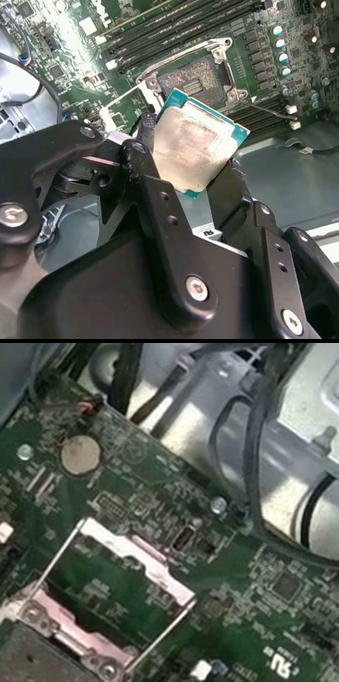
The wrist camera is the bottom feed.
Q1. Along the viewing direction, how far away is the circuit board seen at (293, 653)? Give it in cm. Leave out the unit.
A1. 32.9

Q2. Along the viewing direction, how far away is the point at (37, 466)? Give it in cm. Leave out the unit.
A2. 31.8

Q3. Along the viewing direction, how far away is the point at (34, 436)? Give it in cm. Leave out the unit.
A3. 31.9

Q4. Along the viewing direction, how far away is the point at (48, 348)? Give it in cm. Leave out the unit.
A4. 31.2

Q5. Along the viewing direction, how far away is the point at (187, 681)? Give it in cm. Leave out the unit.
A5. 31.0

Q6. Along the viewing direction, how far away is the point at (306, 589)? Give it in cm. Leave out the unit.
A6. 33.5

